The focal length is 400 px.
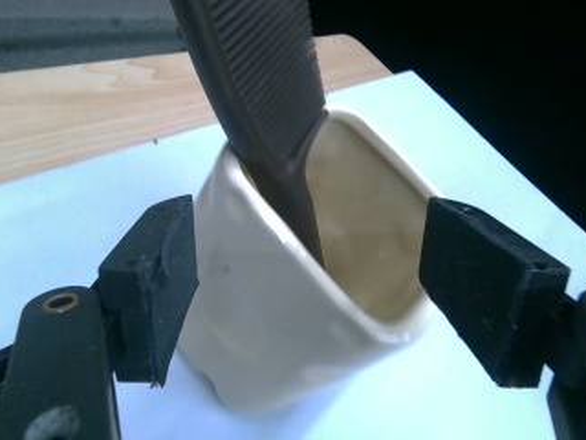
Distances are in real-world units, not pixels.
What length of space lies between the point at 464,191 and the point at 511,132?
72.6 cm

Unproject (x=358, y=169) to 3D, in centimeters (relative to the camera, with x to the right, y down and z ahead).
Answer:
(2.8, -2.2, 17.6)

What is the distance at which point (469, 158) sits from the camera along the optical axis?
45.9 centimetres

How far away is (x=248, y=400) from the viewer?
16.7cm

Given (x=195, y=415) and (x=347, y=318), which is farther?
(x=195, y=415)

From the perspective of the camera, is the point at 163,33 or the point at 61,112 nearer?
the point at 61,112

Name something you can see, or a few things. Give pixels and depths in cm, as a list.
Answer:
- comb [266, 83]: 9.7 cm
- cup [312, 303]: 11.3 cm

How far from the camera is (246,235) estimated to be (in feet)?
0.39

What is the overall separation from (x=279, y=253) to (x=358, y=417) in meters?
0.14

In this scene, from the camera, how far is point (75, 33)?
51.45 inches

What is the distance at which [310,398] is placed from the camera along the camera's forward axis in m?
0.21

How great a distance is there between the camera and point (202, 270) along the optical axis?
0.14m

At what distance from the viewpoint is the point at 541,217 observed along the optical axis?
0.45 meters

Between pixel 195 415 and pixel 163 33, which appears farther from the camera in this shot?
pixel 163 33

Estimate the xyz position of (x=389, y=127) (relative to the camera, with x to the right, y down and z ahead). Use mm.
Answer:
(99, -96, 419)

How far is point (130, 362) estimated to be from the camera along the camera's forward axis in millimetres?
73

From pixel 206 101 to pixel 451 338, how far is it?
26.7cm

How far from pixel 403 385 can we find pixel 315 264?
166 mm
